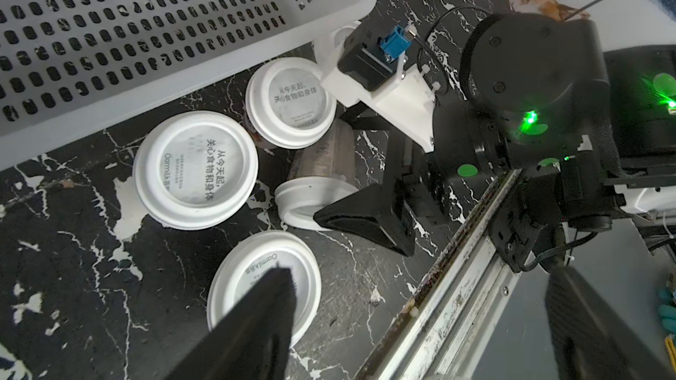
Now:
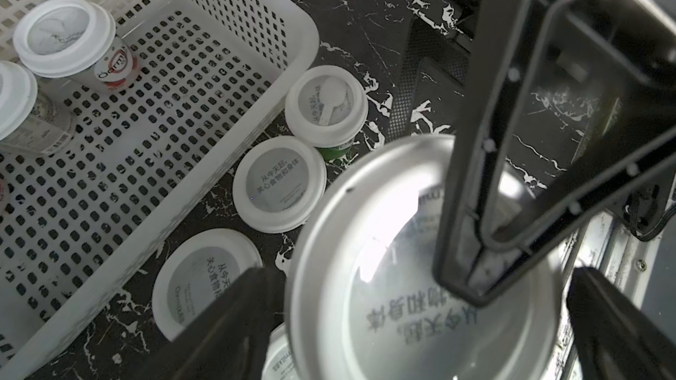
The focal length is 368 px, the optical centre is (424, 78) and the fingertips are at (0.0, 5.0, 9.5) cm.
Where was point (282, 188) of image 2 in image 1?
[295, 107]
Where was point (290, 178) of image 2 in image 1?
[304, 102]
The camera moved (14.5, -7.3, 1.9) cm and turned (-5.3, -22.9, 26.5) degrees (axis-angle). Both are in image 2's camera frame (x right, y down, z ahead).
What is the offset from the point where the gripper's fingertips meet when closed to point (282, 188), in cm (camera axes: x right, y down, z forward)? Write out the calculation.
In image 1: (295, 107)
Lens distortion: small
With the camera's turn undone = (295, 107) rotated by (5.3, 22.9, -26.5) degrees = (460, 92)
Shift in x = 460 − 282 = 178 px
Pixels from centre = 460 − 424 = 36 px
Depth = (focal length × move right − pixels from centre × move ahead) / shift = (368 × 14.5 − 36 × 1.9) / 178 = (5336 − 68.4) / 178 = 5267.6 / 178 = 29.6 cm
Right of the camera ≈ -11.4 cm
Down from the camera ≈ 8.3 cm
Offset = (right, down, depth) − fingertips = (-11.4, 8.3, 29.6) − (0.0, 5.0, 9.5) = (-11.4, 3.3, 20.1) cm
Between the fingers? no
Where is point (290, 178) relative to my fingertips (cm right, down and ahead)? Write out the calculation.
In image 1: (304, 102)
Lens distortion: small
With the camera's turn undone = (304, 102) rotated by (5.3, 22.9, -26.5) degrees = (465, 84)
Shift in x = 465 − 290 = 175 px
Pixels from centre = 465 − 424 = 41 px
Depth = (focal length × move right − pixels from centre × move ahead) / shift = (368 × 14.5 − 41 × 1.9) / 175 = (5336 − 77.9) / 175 = 5258.1 / 175 = 30.0 cm
Right of the camera ≈ -11.0 cm
Down from the camera ≈ 7.6 cm
Offset = (right, down, depth) − fingertips = (-11.0, 7.6, 30.0) − (0.0, 5.0, 9.5) = (-11.0, 2.6, 20.5) cm
Between the fingers? no
